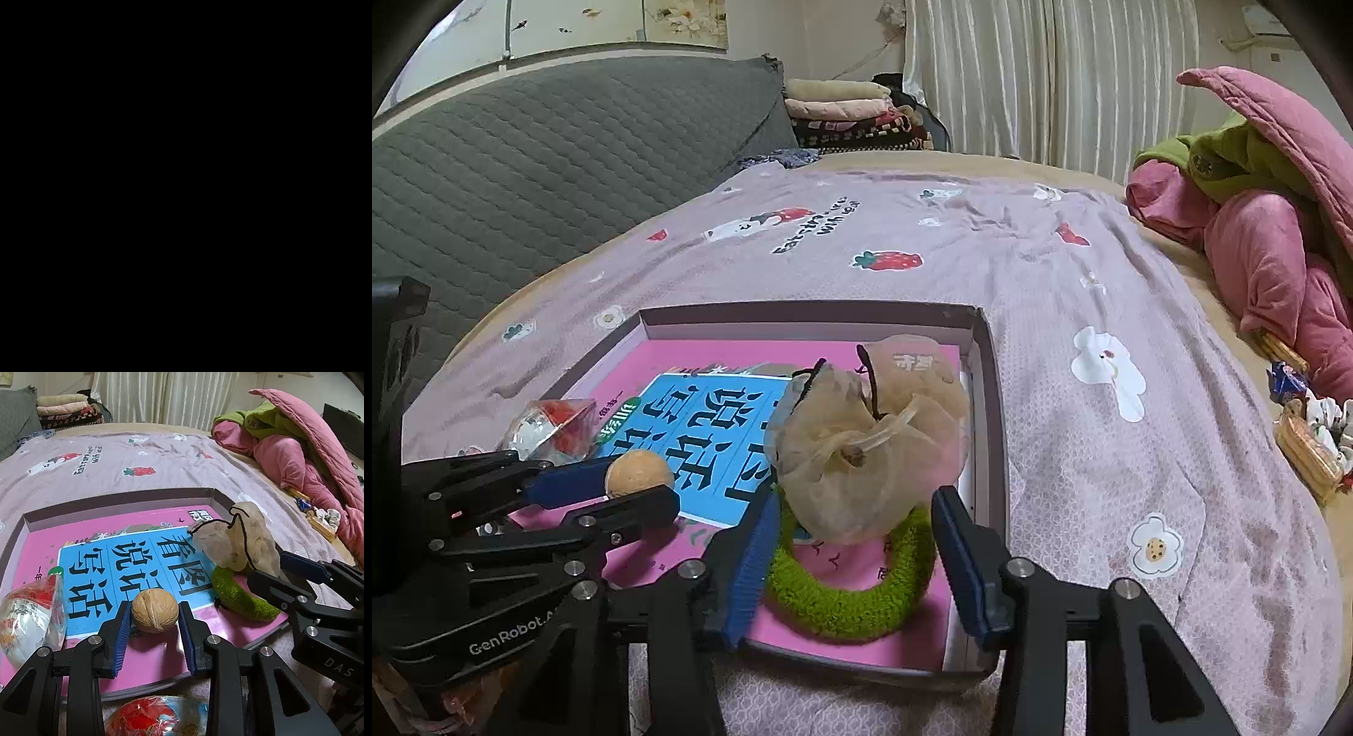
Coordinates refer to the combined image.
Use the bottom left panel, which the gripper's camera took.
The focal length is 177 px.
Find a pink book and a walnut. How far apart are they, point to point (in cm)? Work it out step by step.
Pink book: at (159, 645), depth ~ 12.3 cm
Walnut: at (155, 609), depth ~ 10.4 cm
Difference in the image plane ~ 3.4 cm
Depth difference = 12.3 - 10.4 = 1.9 cm
Total distance = sqrt(difference in the image plane**2 + depth difference**2) = sqrt(3.4**2 + 1.9**2) = 3.9 cm
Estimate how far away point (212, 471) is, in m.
0.400
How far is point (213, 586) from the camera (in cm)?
16.3
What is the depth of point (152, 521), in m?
0.231
